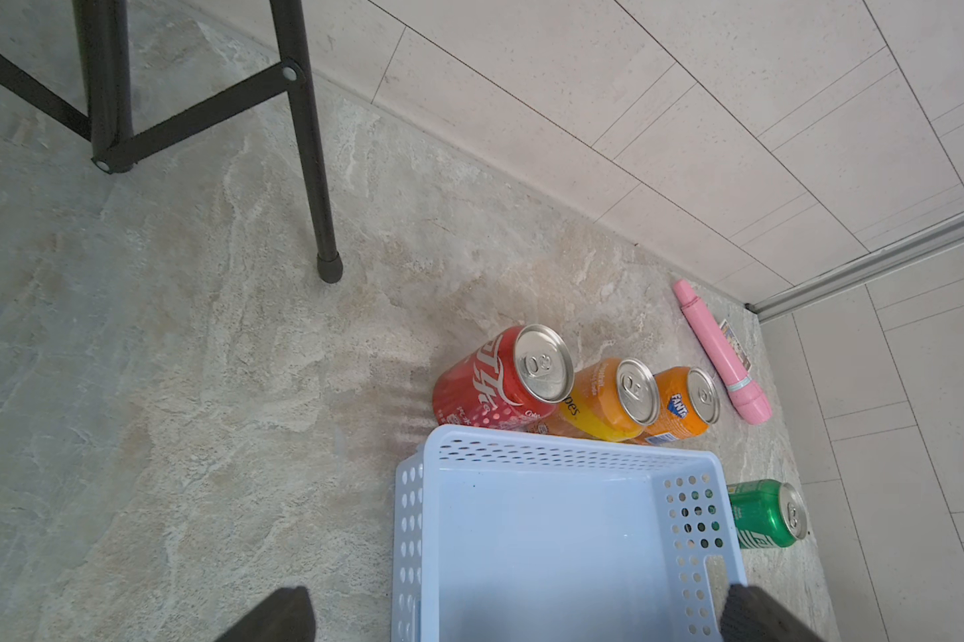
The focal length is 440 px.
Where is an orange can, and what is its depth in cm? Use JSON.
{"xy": [612, 404], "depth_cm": 34.2}
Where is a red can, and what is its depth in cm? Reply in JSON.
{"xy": [509, 383], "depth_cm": 29.0}
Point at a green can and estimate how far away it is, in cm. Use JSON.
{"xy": [771, 520], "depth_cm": 43.9}
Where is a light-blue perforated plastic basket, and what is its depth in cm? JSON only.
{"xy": [562, 546], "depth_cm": 39.9}
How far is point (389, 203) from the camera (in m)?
0.405
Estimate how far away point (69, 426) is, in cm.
23.4
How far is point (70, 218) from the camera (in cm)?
26.2
